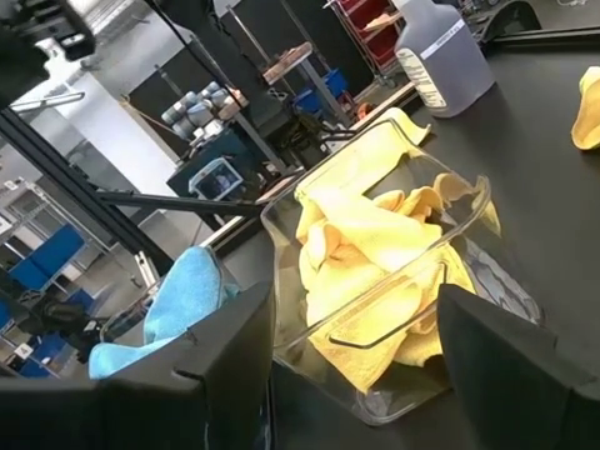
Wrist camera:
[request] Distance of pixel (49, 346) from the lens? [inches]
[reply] roughly 144.6 in
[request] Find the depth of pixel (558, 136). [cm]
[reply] roughly 39.1 cm
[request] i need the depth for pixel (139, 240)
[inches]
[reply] roughly 30.8 in
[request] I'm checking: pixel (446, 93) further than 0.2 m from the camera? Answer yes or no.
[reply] yes
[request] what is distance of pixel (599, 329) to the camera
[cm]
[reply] roughly 22.3 cm
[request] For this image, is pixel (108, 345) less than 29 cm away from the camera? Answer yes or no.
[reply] no
